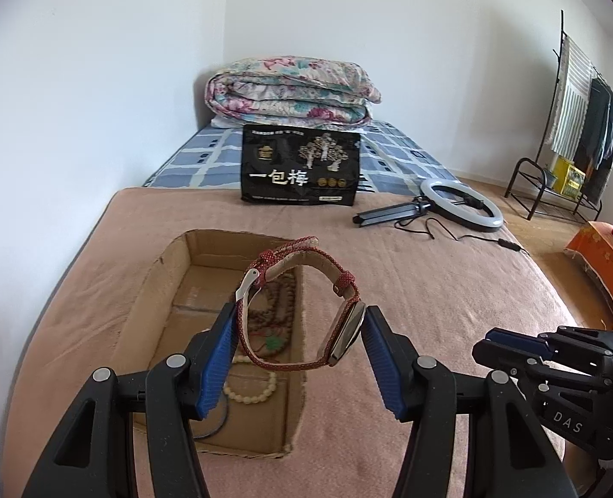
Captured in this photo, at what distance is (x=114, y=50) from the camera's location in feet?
1.084

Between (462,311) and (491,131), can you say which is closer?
(462,311)

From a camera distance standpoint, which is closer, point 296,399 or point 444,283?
point 296,399

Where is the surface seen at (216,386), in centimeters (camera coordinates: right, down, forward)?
(-3.1, 4.7, 7.8)

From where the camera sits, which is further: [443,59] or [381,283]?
[443,59]

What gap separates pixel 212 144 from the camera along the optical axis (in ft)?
2.783

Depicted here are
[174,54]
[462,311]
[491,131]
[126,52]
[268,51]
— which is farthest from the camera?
[491,131]

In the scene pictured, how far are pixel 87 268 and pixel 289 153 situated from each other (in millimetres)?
427

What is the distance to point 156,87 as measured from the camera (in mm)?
566

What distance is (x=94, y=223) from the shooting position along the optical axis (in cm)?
40.6

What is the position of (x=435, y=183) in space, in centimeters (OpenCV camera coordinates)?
(37.3, -18.7, 68.6)

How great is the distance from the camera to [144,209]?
462 millimetres

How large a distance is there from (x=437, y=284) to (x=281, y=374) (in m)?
0.282

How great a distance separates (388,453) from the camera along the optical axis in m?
0.195

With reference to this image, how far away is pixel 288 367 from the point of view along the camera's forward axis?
100mm

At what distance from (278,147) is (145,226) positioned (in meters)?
0.294

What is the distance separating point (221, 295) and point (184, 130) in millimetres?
811

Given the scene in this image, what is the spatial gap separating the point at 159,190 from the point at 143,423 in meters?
0.480

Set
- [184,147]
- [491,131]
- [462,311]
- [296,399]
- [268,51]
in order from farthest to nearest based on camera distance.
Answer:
1. [491,131]
2. [268,51]
3. [184,147]
4. [462,311]
5. [296,399]

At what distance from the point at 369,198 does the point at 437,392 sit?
55.2 centimetres

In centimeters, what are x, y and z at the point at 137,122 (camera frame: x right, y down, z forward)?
(-43.1, -32.1, 52.0)

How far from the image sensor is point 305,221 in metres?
0.488

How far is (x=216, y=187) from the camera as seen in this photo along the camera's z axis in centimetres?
58.3
